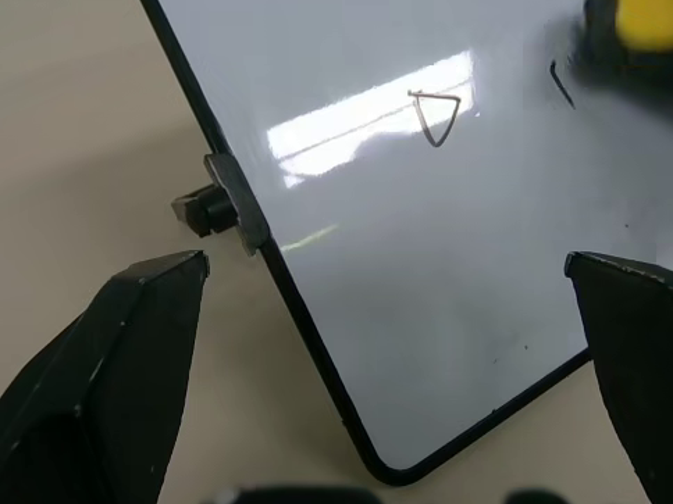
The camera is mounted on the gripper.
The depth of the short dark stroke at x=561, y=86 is 19.3 cm.
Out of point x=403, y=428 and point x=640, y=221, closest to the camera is point x=403, y=428.
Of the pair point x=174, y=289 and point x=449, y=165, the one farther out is point x=449, y=165.
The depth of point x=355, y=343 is 16.3 cm.
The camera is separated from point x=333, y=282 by 16.4 cm.
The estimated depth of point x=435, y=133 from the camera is 17.8 cm.
